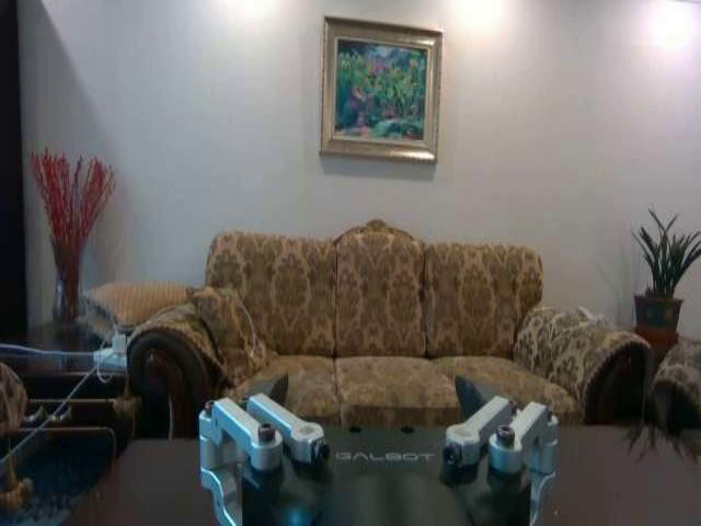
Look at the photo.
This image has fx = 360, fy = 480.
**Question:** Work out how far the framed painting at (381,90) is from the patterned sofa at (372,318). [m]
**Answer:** roughly 1.108 m

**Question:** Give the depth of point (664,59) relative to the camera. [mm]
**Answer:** That's 2482 mm.

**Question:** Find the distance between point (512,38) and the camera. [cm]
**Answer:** 236.7 cm from the camera.

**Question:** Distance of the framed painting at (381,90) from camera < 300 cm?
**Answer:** yes

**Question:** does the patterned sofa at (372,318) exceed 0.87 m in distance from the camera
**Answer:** yes

